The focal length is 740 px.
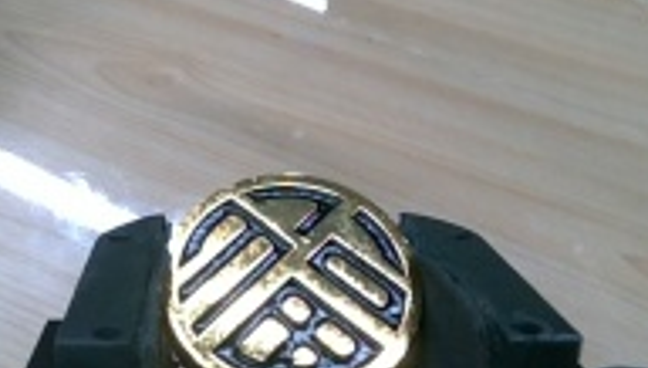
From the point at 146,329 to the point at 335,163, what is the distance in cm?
16.8

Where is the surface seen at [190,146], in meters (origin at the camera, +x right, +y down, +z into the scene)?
(-0.044, -0.012, 0.237)

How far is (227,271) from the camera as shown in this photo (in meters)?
0.089

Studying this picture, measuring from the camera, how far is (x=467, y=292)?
0.265 ft

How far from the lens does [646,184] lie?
249 millimetres

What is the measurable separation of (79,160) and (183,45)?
0.063 meters

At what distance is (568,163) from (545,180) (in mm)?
12

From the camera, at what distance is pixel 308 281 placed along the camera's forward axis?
8.9 cm

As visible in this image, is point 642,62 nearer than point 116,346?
No

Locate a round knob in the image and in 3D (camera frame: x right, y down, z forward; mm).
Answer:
(291, 292), at (-4, 13, 88)

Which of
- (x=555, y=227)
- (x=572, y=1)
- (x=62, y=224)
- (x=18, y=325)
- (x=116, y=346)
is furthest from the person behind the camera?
(x=572, y=1)

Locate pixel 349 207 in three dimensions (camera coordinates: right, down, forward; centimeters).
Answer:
(0.3, 0.3, 9.6)

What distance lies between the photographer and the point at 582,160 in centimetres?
25.2

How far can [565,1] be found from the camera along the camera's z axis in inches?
11.91

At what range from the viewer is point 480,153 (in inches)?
9.79

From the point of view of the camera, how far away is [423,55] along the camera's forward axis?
0.275 m

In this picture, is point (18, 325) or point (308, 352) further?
point (18, 325)

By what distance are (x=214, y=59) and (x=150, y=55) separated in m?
0.023
